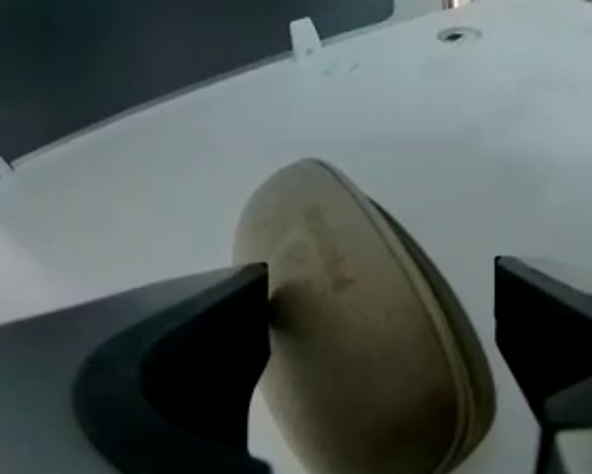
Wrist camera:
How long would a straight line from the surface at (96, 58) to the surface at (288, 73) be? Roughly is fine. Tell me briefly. The distance of the surface at (96, 58) from the surface at (288, 73) is about 27 centimeters.
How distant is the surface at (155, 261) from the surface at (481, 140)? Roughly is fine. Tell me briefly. The estimated distance from the surface at (155, 261) to the surface at (481, 140) is 28 centimeters.
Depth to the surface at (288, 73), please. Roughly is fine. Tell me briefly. The range from the camera to the surface at (288, 73) is 40 centimeters.
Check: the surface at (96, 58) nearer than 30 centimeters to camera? No.
